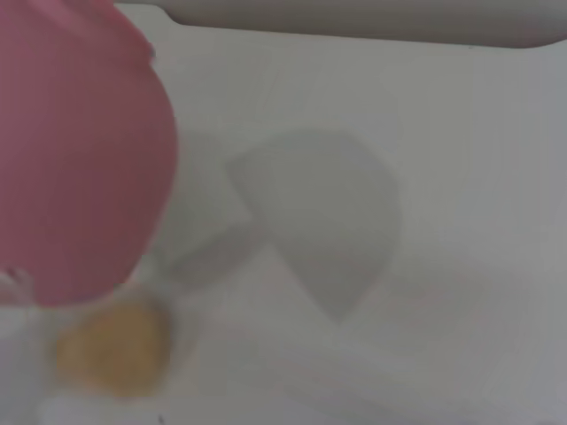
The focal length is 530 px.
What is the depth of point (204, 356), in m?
0.314
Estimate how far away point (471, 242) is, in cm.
29.7
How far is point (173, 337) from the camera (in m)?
0.326
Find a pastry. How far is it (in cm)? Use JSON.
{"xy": [113, 346], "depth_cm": 33.6}
